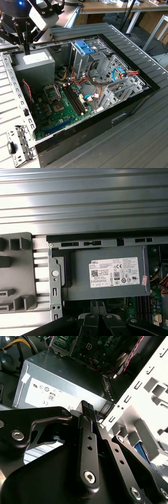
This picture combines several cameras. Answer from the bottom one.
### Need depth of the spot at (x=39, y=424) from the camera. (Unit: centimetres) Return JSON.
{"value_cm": 9.0}

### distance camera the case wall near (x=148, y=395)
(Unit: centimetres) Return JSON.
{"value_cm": 36.8}

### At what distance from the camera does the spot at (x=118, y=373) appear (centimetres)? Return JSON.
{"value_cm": 18.7}

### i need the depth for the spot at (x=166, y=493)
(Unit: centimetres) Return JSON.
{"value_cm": 8.1}

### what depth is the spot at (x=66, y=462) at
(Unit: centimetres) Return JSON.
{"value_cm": 7.5}

